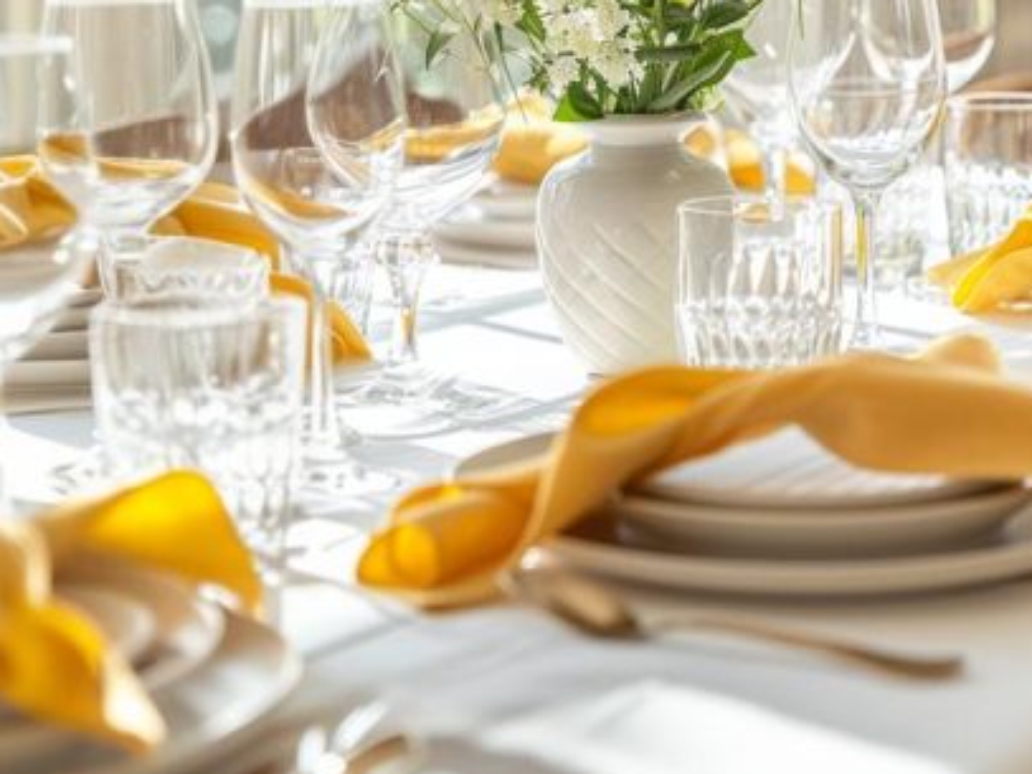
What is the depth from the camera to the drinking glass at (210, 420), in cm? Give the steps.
Opposite edges: (269, 289), (269, 584)
Actual size parallel to the image plane ≈ 12.6 cm
Size in pixels = 584 - 289 = 295 px
Focal length ≈ 2830 px
Depth = focal length × actual size / size in pixels = 2830 × 12.6 / 295 = 120.9 cm
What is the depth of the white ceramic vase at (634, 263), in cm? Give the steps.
Opposite edges: (633, 118), (633, 369)
Actual size parallel to the image plane ≈ 14.4 cm
Size in pixels = 369 - 118 = 251 px
Depth = focal length × actual size / size in pixels = 2830 × 14.4 / 251 = 162.4 cm
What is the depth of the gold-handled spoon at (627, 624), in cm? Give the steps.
Opposite edges: (512, 581), (954, 682)
Actual size parallel to the image plane ≈ 17.9 cm
Size in pixels = √((954 - 512)² + (682 - 581)²) = 453 px
Depth = focal length × actual size / size in pixels = 2830 × 17.9 / 453 = 111.8 cm
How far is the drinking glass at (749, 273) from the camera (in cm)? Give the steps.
Opposite edges: (758, 199), (758, 369)
Actual size parallel to the image plane ≈ 8.8 cm
Size in pixels = 369 - 199 = 170 px
Depth = focal length × actual size / size in pixels = 2830 × 8.8 / 170 = 146.5 cm
